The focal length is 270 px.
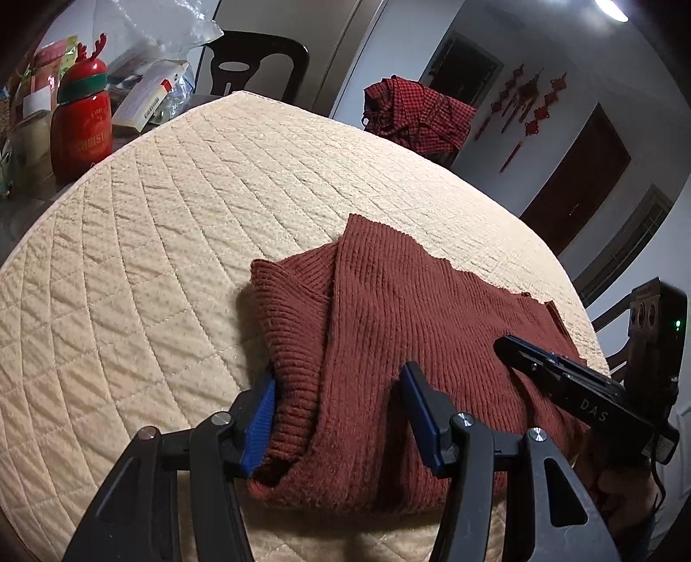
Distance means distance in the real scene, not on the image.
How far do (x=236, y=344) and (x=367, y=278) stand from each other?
0.088m

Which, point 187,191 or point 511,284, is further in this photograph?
point 511,284

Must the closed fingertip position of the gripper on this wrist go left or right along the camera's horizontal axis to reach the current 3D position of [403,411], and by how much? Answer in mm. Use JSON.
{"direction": "right", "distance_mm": 29}

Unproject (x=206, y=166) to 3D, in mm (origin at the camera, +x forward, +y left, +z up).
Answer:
(212, 131, 127)

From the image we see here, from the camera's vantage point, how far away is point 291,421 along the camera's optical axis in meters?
0.095

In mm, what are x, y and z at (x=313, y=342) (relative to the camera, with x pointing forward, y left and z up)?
(121, 13, -21)

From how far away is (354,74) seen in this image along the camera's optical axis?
129.0 cm

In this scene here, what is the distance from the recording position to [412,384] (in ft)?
0.325

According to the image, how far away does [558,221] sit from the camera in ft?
6.584

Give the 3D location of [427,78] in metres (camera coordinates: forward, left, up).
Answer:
(2.250, -1.028, 2.614)

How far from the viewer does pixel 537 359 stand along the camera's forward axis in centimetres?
14.8

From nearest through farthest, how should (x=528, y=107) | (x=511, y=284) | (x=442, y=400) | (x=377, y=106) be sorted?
(x=442, y=400)
(x=511, y=284)
(x=377, y=106)
(x=528, y=107)

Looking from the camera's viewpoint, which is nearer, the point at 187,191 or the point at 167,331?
the point at 167,331

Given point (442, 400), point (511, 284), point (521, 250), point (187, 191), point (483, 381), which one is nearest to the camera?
point (442, 400)

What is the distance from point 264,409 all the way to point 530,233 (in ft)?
2.390

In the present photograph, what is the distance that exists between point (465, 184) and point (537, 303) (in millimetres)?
385

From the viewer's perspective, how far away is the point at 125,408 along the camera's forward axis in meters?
0.081

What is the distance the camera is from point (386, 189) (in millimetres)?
313

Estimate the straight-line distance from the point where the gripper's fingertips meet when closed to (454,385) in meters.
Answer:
0.063

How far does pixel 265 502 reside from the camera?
77mm

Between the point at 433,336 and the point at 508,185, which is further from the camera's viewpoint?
the point at 508,185

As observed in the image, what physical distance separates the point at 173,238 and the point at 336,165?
0.233m

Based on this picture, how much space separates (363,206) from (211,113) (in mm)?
308

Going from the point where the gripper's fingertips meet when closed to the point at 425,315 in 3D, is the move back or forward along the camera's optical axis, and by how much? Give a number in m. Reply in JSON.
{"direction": "forward", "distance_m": 0.032}

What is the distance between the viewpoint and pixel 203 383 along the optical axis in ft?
0.347

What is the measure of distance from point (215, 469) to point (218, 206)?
0.604 ft

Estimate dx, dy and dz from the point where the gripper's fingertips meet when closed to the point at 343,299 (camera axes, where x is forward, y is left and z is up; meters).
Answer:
(0.015, -0.002, 0.034)
